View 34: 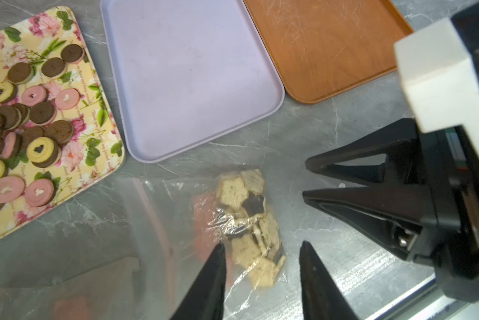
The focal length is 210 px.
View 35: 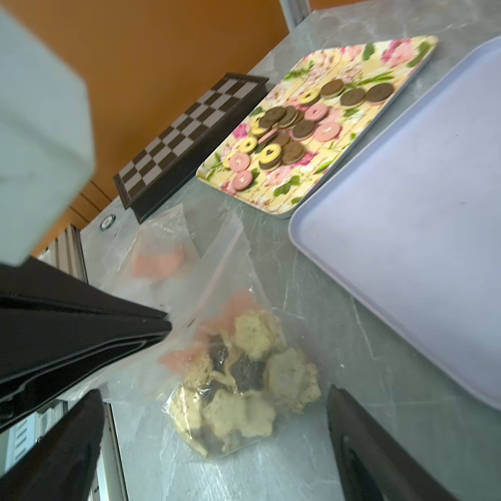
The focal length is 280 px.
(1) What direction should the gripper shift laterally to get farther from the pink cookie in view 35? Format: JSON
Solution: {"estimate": "left"}
